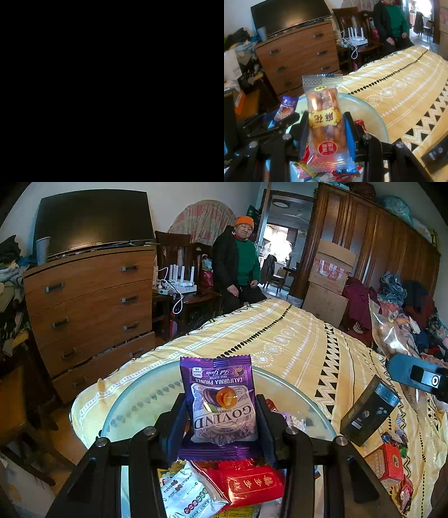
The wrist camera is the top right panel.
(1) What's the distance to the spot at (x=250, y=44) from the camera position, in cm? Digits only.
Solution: 84.7
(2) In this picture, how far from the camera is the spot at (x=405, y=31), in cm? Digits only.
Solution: 119.2
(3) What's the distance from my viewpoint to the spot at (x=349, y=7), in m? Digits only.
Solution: 1.317
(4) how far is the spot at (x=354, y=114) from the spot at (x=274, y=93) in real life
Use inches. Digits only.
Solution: 41.3
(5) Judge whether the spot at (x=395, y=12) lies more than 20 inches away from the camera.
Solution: Yep
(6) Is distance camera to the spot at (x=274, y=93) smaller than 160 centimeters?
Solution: Yep
